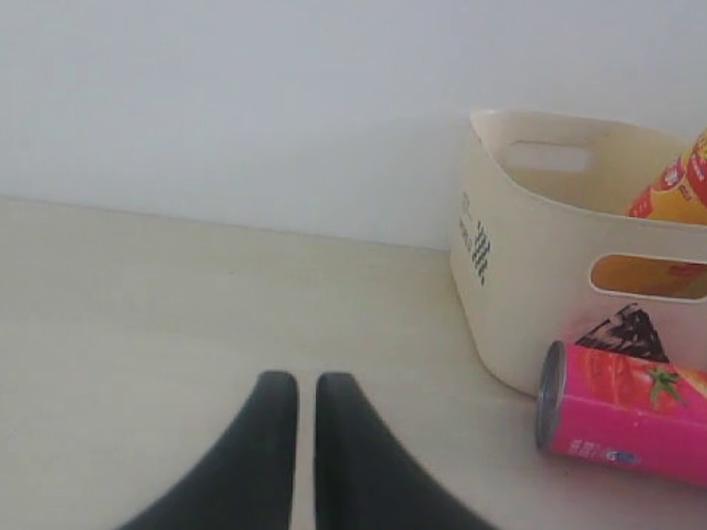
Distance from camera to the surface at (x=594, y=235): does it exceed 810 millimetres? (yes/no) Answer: no
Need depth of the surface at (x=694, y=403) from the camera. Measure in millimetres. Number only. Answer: 346
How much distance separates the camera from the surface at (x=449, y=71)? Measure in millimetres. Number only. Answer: 577
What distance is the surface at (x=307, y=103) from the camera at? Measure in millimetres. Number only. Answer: 592
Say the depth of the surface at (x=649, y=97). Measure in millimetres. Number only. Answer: 586
